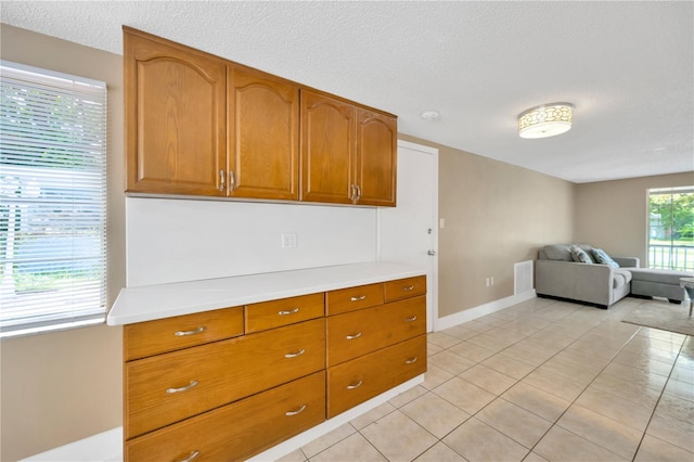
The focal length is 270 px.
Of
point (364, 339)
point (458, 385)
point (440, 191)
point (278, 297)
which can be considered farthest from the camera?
point (440, 191)

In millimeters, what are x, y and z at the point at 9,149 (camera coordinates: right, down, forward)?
(-1619, -392, 1301)

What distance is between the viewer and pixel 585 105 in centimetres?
221

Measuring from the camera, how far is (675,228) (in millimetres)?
4969

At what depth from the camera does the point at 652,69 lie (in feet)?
5.50

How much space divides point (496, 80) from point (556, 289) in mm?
4165

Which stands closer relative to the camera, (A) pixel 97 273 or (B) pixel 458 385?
(A) pixel 97 273

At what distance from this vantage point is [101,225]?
4.89 ft

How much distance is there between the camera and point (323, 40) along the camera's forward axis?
1439 mm

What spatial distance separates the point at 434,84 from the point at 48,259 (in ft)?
8.08

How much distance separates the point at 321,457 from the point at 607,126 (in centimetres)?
370

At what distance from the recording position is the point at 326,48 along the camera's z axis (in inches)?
59.0

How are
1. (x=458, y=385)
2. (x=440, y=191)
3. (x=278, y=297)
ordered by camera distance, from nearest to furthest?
(x=278, y=297), (x=458, y=385), (x=440, y=191)

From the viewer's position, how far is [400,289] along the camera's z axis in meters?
1.98

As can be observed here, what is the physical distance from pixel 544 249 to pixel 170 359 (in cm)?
560

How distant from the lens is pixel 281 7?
1222 mm

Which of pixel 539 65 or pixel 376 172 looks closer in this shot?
pixel 539 65

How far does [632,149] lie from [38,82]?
5547 millimetres

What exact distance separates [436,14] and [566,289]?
487 cm

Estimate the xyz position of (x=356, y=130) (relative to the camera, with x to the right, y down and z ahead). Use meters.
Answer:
(0.07, -0.79, 2.14)

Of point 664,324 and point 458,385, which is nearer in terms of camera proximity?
point 458,385

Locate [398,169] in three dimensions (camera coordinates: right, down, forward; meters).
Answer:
(0.54, -0.64, 2.85)

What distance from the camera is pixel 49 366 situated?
1.38 m
